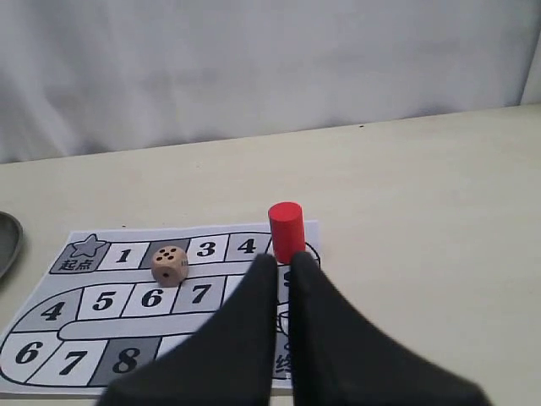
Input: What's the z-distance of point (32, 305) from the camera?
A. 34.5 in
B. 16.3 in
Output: B
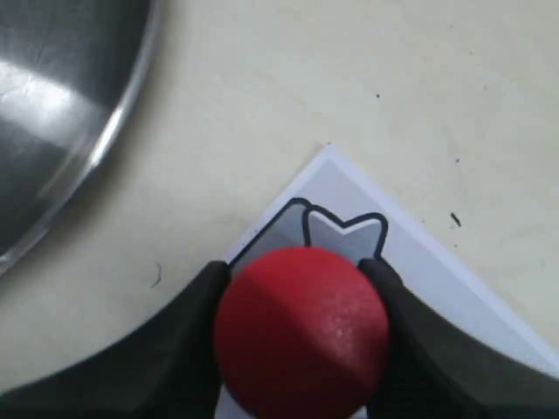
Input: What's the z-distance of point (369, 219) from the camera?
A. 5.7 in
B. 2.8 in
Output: A
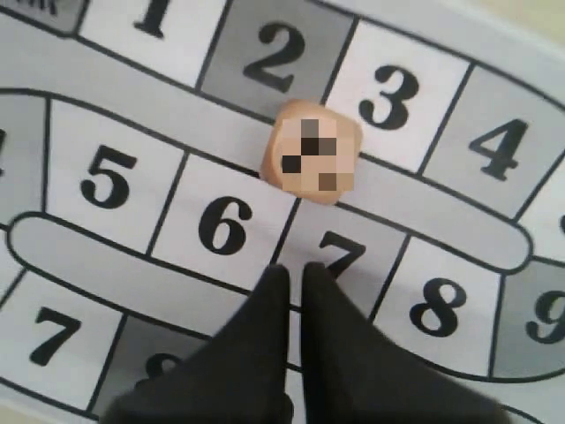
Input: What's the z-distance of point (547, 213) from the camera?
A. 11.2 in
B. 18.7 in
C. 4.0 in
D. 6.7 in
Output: D
